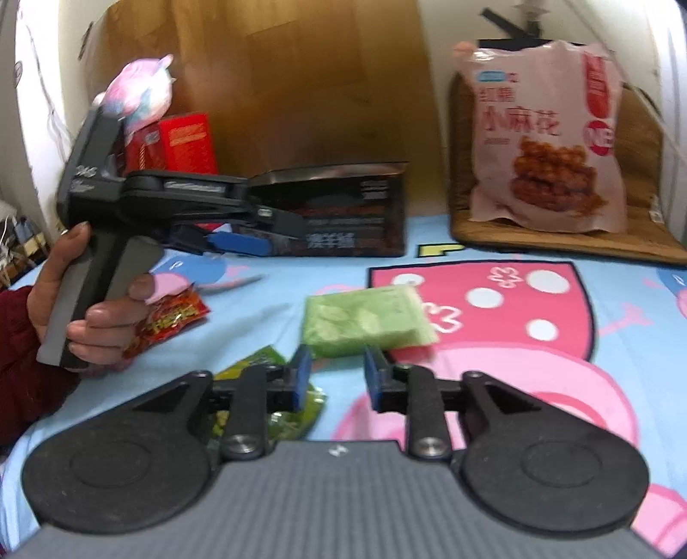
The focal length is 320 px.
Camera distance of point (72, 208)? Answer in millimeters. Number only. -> 154
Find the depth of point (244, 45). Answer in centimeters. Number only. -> 39.9
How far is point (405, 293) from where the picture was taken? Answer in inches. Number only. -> 8.6
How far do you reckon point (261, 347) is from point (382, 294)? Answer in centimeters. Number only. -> 9.3
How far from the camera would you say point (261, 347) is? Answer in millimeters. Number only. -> 220
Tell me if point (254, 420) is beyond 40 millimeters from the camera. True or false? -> true
